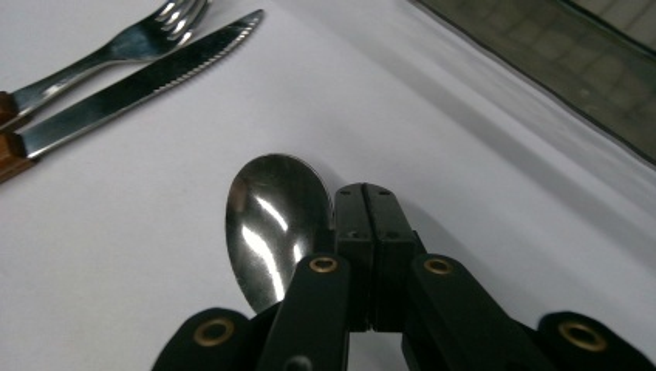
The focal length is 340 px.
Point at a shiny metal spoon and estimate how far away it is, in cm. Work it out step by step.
Pixel: (279, 209)
Opposite edges: (235, 273), (307, 165)
Apparent size = sqrt((307 - 235)**2 + (273 - 165)**2) = 130 px
Physical size ~ 3.5 cm
Distance = focal length * physical size / apparent size = 340 * 3.5 / 130 = 9.2 cm
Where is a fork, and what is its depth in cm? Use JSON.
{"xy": [160, 33], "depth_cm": 14.2}
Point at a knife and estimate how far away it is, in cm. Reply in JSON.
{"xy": [25, 146], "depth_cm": 12.6}
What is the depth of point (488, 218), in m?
0.108
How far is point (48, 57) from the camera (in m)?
0.146
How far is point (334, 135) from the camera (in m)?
0.122
